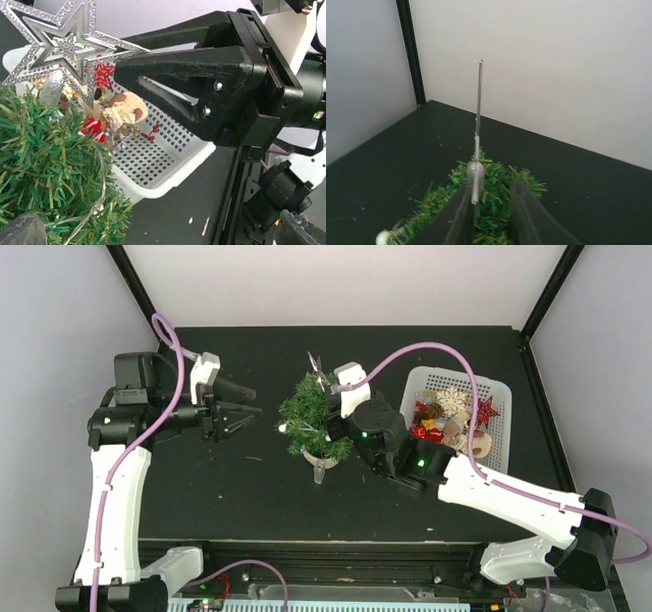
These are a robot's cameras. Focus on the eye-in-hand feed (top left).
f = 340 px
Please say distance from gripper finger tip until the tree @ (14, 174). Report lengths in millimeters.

172 mm

